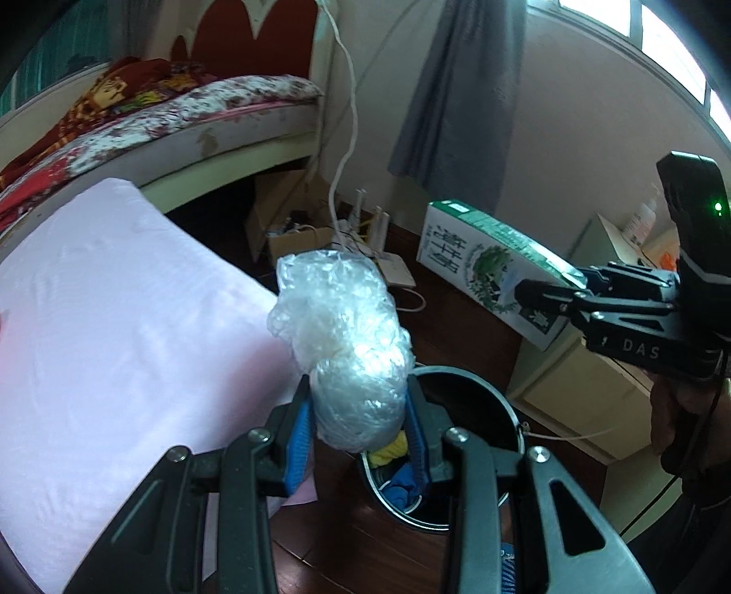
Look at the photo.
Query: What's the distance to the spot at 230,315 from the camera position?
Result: Around 16.3 cm.
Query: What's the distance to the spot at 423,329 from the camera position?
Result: Around 76.6 cm.
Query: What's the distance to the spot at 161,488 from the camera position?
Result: Around 4.9 cm.
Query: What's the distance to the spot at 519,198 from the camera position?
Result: Around 65.2 cm.
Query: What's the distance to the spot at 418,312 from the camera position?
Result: Around 80.7 cm.
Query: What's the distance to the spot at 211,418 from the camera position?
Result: Around 13.0 cm.
